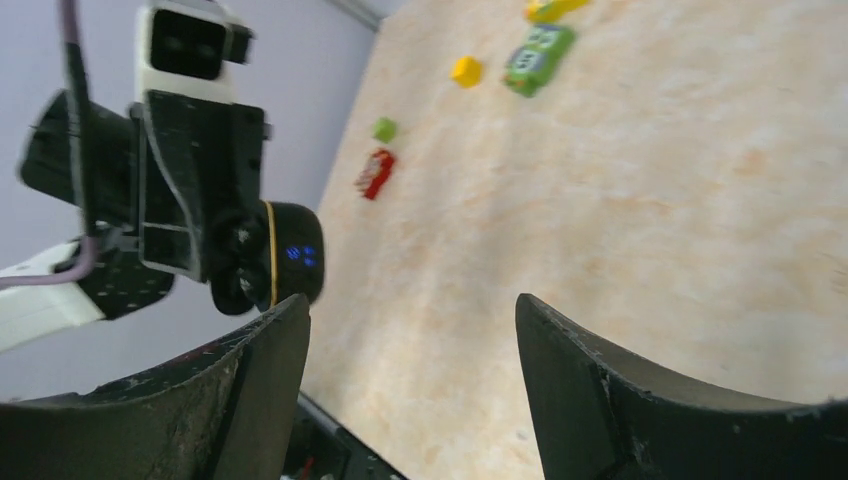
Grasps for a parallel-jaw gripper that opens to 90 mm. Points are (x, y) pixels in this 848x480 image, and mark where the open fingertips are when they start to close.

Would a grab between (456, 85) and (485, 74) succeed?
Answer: Yes

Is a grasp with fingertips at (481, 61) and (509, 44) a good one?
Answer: No

